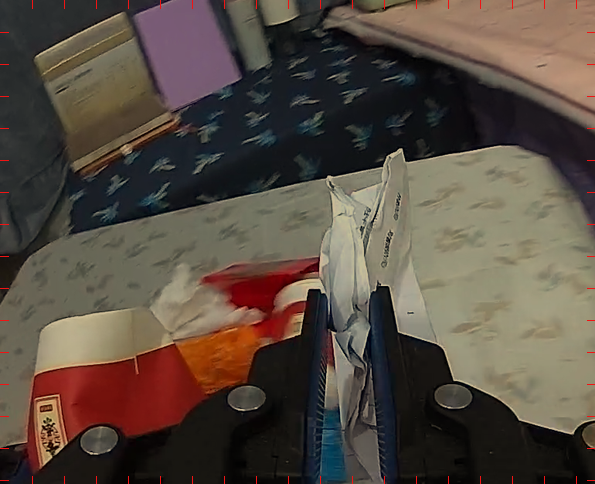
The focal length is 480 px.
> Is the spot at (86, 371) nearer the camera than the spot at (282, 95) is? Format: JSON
{"value": true}
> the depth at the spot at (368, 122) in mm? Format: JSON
{"value_mm": 770}
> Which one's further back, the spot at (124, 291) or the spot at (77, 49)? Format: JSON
{"value": "spot at (77, 49)"}
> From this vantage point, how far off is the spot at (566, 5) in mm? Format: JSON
{"value_mm": 680}
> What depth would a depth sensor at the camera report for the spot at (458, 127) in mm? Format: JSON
{"value_mm": 845}
